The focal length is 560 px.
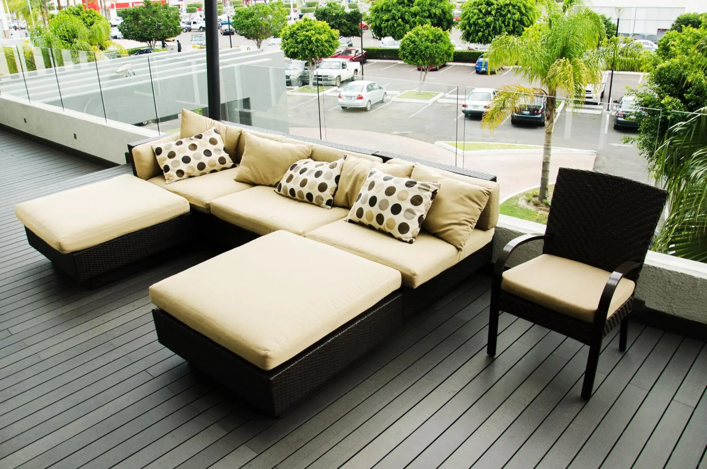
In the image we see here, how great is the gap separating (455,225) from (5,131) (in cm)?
764

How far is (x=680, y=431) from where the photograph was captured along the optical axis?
2.49 meters

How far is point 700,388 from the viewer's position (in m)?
2.76

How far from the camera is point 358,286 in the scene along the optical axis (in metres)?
2.87

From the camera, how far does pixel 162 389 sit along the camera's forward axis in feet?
9.37

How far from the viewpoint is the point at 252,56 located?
11.4 metres

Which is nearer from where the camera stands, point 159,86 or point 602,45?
point 159,86

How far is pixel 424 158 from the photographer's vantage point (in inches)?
177

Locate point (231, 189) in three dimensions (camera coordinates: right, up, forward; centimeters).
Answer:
(-95, 35, 436)

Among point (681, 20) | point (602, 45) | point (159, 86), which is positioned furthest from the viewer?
point (681, 20)

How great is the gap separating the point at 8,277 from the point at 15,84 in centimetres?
527

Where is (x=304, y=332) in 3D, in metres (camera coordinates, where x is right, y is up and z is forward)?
(-0.22, -0.44, 2.53)

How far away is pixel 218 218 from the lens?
4141 mm

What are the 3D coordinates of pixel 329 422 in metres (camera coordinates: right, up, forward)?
(-0.11, -0.87, 2.60)

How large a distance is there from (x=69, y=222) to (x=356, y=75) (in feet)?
15.2

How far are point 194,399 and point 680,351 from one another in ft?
8.49

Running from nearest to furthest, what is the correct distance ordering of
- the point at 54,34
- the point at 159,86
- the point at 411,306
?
the point at 411,306
the point at 159,86
the point at 54,34

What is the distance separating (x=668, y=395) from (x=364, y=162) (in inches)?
89.4

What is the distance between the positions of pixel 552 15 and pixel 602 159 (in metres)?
7.45

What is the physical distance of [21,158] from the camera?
6758 mm

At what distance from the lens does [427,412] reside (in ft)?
8.70

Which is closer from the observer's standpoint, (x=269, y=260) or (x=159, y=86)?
(x=269, y=260)

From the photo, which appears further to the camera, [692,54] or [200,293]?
[692,54]
